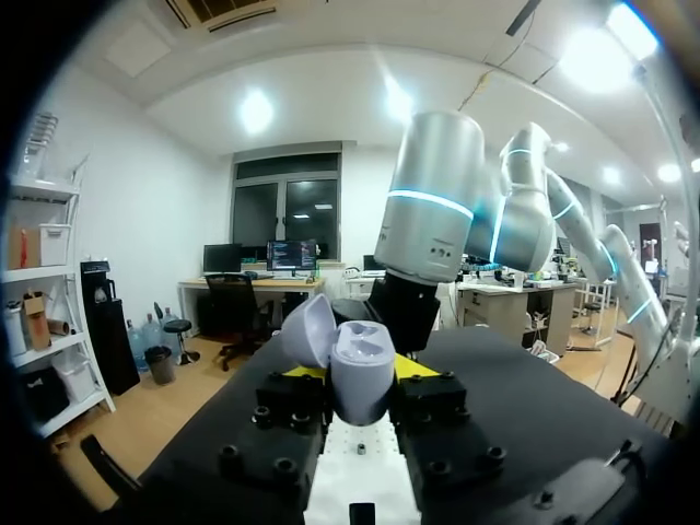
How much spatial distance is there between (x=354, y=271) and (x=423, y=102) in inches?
74.90

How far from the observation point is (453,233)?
0.200 metres

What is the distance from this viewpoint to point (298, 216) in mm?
2952

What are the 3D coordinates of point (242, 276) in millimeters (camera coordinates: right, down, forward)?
(-918, 67, 1624)

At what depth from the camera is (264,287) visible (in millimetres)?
2014

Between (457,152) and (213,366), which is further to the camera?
(213,366)

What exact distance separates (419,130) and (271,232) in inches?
120.35

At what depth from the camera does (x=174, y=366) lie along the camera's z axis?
4.836ft

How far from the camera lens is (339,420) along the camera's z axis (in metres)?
0.274

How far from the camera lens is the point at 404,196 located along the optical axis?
21.3cm

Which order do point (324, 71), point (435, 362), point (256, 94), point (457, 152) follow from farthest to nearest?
point (256, 94)
point (324, 71)
point (435, 362)
point (457, 152)

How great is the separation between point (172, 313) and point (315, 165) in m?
2.614

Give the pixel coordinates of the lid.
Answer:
[310,328]

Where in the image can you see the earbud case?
(359,370)

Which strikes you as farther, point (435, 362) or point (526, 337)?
point (526, 337)

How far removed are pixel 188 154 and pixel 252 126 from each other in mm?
925

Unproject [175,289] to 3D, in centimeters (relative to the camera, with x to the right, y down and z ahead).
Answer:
(-210.4, 24.8, 199.0)

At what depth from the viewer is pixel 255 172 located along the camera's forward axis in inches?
114.34

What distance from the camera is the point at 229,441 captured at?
20.1 centimetres
